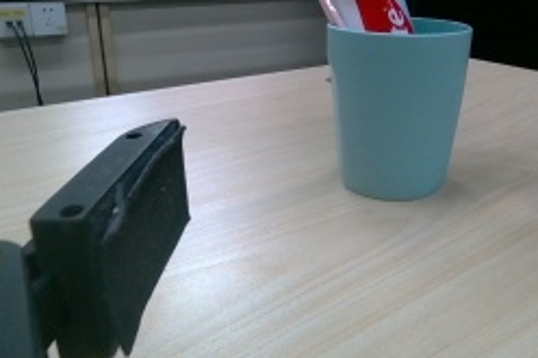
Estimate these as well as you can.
What's the camera's distance to the teal plastic mug located at (398, 72) in metres?
=> 0.251
Would a ruler show the teal plastic mug located at (398, 72) as wider than 0.1 meters?
=> No
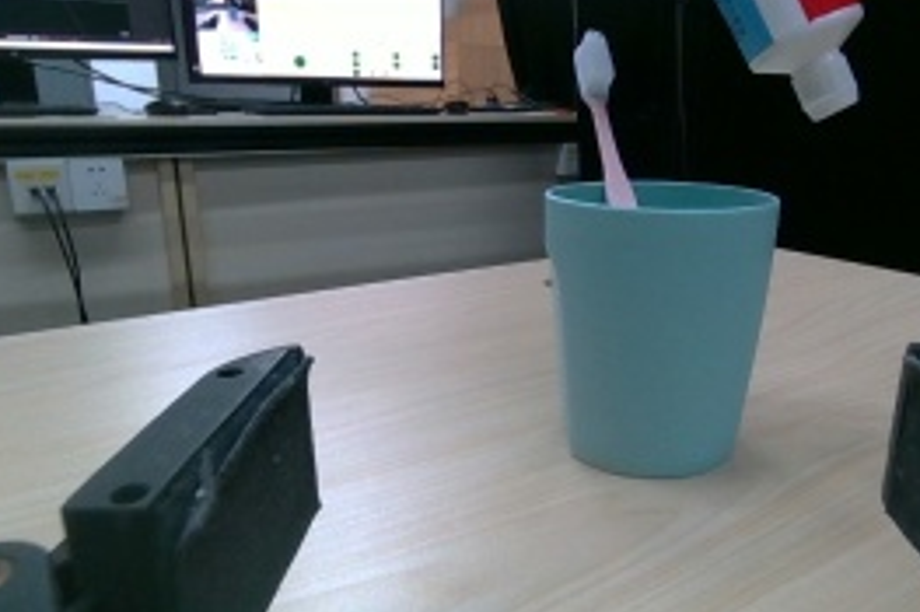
What's the camera's distance to the toothbrush located at (592, 57) in metres?
=> 0.321
